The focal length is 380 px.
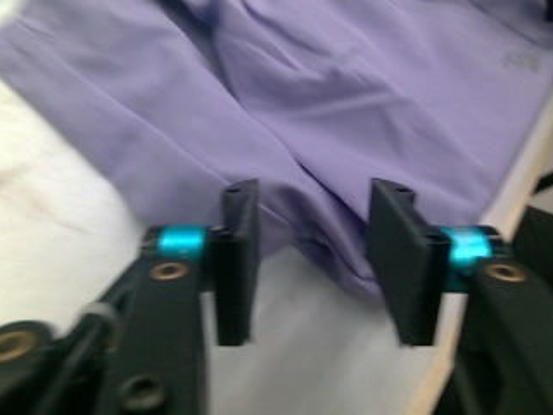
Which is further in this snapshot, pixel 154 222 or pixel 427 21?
pixel 427 21

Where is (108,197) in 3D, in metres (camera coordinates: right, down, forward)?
(-0.057, -0.003, 0.126)

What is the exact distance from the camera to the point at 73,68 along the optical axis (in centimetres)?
14.1

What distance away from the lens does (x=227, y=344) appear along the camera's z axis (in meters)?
0.08

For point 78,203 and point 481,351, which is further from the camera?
point 78,203

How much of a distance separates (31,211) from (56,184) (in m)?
0.01

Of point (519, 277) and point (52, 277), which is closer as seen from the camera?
point (519, 277)

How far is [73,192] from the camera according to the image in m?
0.12

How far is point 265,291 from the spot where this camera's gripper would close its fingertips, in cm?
3.0

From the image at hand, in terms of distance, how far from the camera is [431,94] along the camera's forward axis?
0.569ft

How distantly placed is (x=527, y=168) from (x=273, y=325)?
0.14m

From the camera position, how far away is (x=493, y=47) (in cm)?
20.0

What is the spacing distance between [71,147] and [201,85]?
0.173ft

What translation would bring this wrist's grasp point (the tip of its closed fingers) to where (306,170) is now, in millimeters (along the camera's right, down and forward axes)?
(-2, -14, 11)

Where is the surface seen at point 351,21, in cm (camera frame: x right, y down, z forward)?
(3.7, -9.1, 18.3)

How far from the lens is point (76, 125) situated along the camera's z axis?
0.14 metres

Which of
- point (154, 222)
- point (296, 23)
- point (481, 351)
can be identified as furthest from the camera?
point (296, 23)

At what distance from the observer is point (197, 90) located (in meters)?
0.12

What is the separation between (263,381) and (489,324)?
0.217ft

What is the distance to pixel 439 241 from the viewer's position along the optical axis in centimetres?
7.7

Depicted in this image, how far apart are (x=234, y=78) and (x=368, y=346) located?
0.352 feet

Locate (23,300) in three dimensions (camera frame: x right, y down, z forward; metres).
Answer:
(-0.071, 0.026, 0.106)

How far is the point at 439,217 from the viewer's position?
0.14 meters

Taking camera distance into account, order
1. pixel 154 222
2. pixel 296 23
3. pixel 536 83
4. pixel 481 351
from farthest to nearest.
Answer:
pixel 536 83, pixel 296 23, pixel 154 222, pixel 481 351

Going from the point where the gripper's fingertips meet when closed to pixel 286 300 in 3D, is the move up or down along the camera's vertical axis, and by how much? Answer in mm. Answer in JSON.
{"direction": "down", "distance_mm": 27}

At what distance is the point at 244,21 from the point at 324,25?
0.139ft

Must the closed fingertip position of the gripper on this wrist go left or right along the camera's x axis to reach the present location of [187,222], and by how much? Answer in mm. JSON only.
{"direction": "left", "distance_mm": 36}
